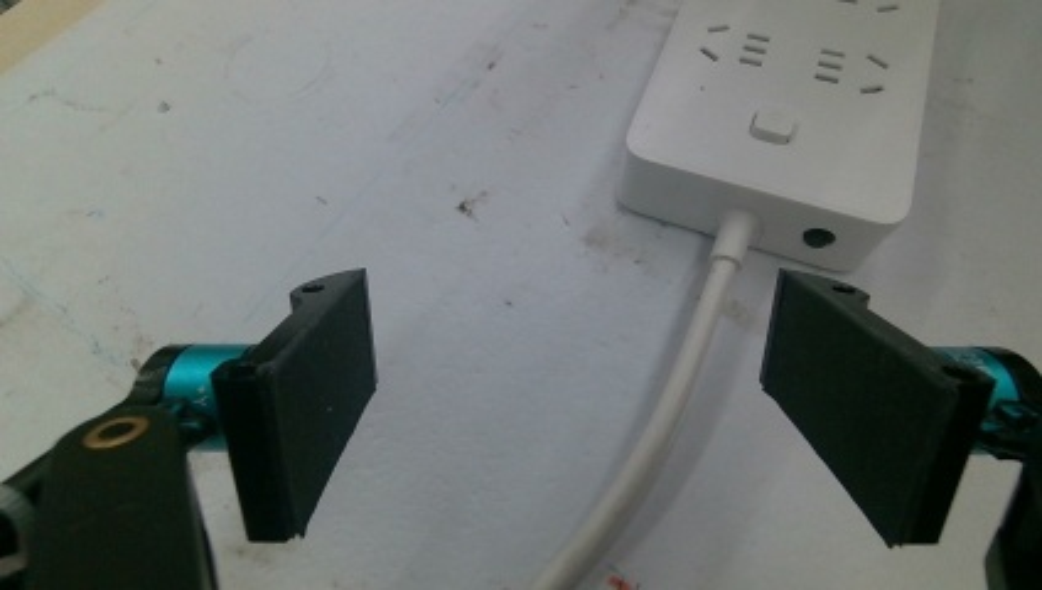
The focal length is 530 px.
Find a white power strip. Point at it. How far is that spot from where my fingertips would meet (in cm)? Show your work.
Where the fingertips would meet: at (569, 325), depth ≈ 11.2 cm
White power strip: at (775, 129), depth ≈ 16.8 cm
Forward = object depth - fingertip depth = 16.8 - 11.2 = 5.6 cm
Right of the fingertips ≈ 7.1 cm
Down from the fingertips ≈ -5.9 cm
Distance = √(forward² + right² + down²) = √(5.6² + 7.1² + (-5.9)²) = 10.8 cm
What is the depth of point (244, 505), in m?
0.07
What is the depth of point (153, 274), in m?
0.19
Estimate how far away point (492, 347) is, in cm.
17.1
